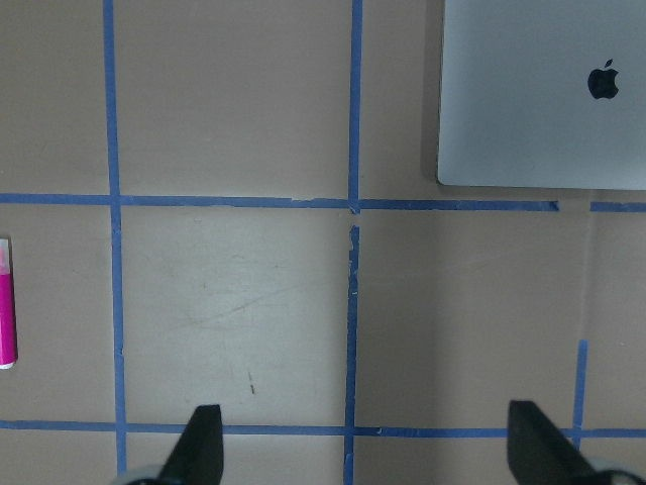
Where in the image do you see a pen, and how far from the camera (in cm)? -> (5, 304), 47.1 centimeters
